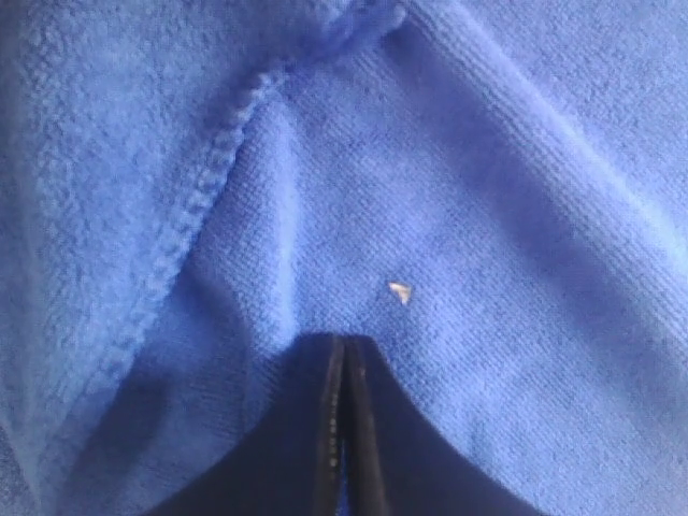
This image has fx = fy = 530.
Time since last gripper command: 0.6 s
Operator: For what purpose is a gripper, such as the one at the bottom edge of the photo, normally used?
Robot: It is normally used to grasp and hold objects.
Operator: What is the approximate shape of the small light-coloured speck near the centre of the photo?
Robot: Roughly triangular
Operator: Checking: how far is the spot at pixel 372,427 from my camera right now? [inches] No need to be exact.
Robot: 3 inches
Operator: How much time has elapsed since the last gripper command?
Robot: A time of 0.6 s has elapsed since the last gripper command.
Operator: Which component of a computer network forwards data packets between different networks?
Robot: A router
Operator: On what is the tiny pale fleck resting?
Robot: The tiny pale fleck is resting on the blue fabric.
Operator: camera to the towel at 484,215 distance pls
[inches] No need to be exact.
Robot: 5 inches
